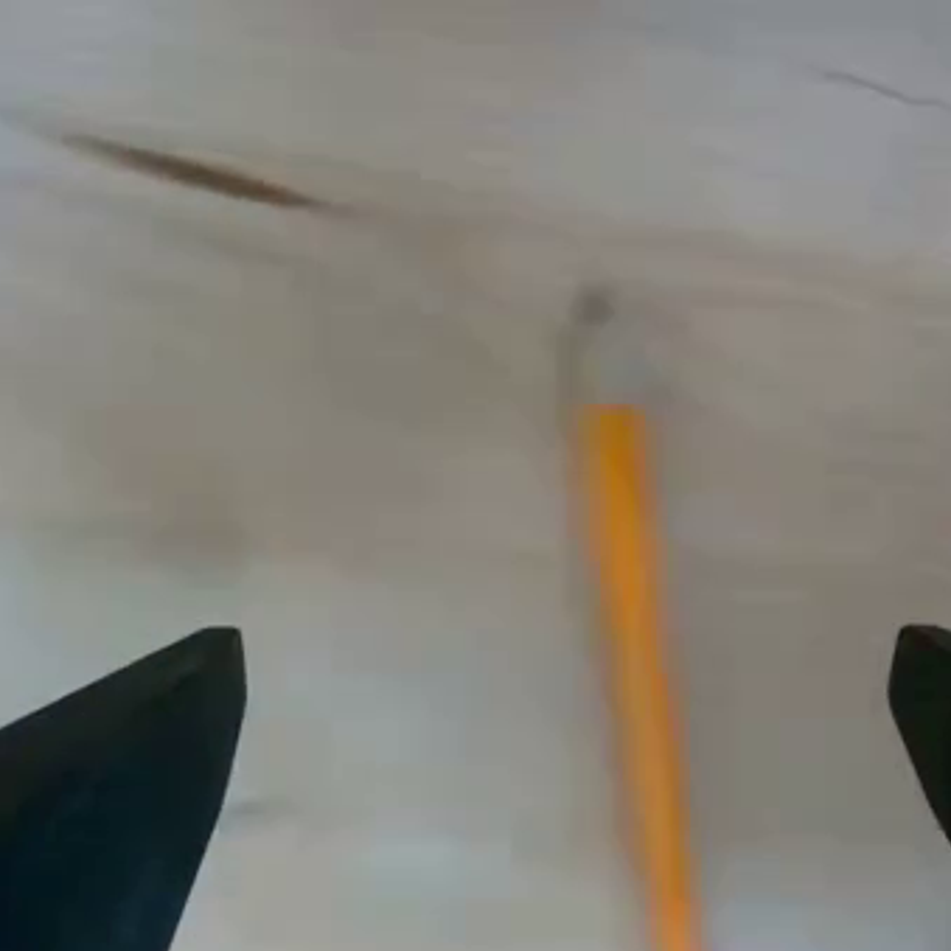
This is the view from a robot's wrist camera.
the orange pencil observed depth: 0.118 metres
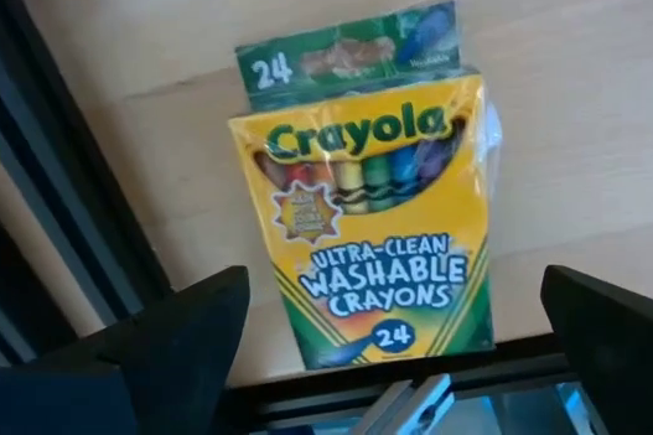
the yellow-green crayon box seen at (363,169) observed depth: 0.117 metres
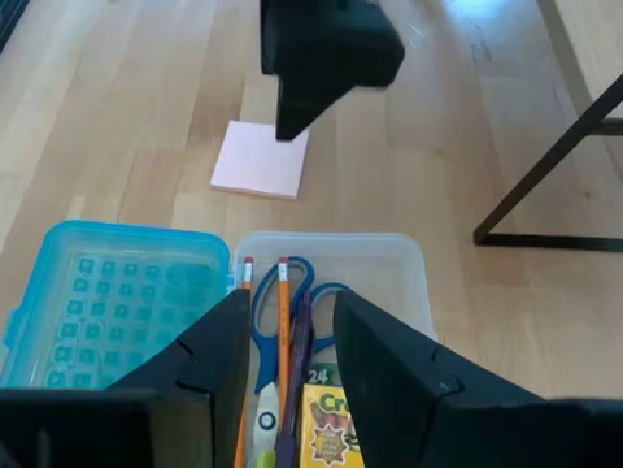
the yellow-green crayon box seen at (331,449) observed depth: 0.238 metres
